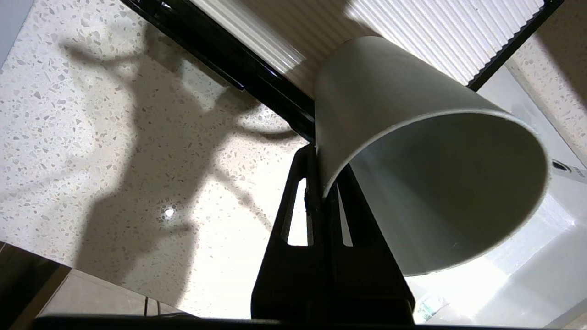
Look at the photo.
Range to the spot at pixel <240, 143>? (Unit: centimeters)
I'd say 27.2 cm.

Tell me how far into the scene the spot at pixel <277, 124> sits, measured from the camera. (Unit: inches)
Roughly 10.6 in.

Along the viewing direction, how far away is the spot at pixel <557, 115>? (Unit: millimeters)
Around 310 mm.

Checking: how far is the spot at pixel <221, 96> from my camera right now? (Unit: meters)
It's roughly 0.252 m from the lens.

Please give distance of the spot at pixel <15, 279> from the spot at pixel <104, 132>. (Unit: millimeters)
Best guess: 1213 mm.

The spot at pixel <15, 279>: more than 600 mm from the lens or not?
yep

